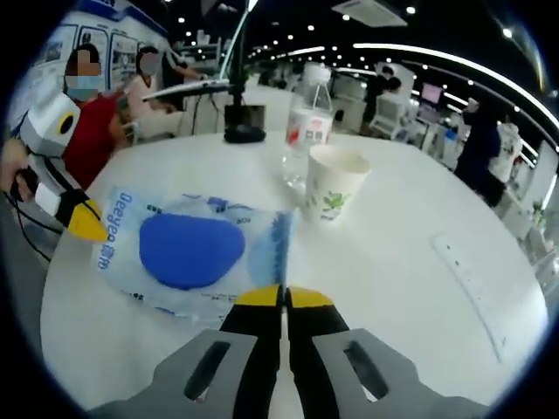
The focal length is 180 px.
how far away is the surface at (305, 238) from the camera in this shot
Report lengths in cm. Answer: 19.8
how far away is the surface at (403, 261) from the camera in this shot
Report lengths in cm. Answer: 18.3
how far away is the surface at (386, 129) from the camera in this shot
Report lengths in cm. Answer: 215.6
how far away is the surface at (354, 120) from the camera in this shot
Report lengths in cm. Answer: 389.1
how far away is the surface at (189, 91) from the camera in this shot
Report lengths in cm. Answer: 40.7
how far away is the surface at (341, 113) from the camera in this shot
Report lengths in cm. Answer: 415.1
